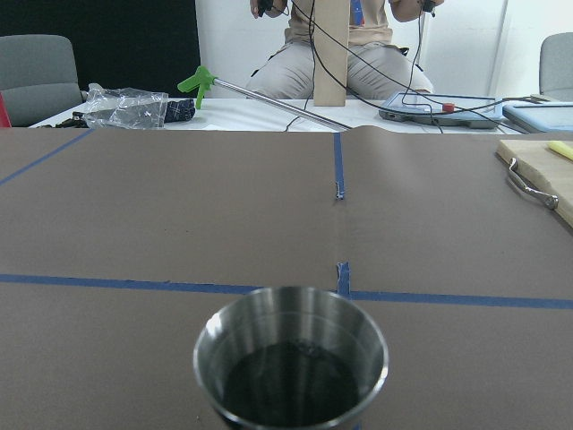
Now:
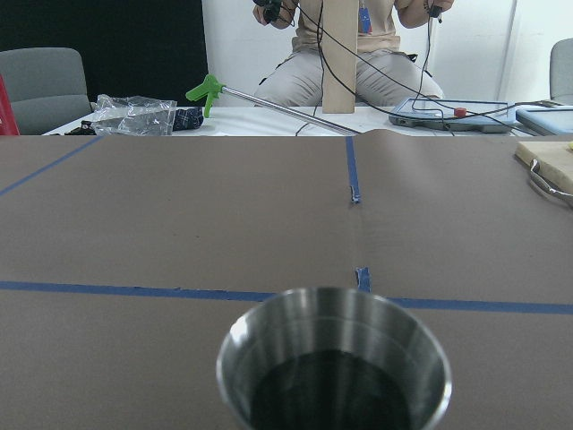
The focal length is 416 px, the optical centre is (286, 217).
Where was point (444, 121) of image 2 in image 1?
[433, 116]
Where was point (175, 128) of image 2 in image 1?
[166, 120]
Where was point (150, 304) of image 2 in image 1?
[141, 296]
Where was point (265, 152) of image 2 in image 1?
[254, 148]
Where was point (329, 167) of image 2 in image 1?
[316, 164]
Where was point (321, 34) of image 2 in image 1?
[313, 26]
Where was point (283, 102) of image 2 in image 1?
[275, 95]
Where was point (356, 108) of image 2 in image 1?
[347, 101]
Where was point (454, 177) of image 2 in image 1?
[436, 175]
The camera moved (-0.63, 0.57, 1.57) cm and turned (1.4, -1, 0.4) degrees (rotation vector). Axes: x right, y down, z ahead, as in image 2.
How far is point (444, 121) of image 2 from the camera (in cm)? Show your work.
In image 1: (433, 116)
Lens distortion: small
Without the rotation = (433, 116) rotated by (-1.4, 1, -0.4) degrees = (440, 125)
Disparity in x = 440 - 444 = -4 px, too small to triangulate
Depth by eye: about 101.0 cm
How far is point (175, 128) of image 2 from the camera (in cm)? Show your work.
In image 1: (166, 120)
Lens distortion: small
Without the rotation = (166, 120) rotated by (-1.4, 1, -0.4) degrees = (174, 132)
Disparity in y = 132 - 128 = 4 px, too small to triangulate
Depth by eye: about 107.8 cm
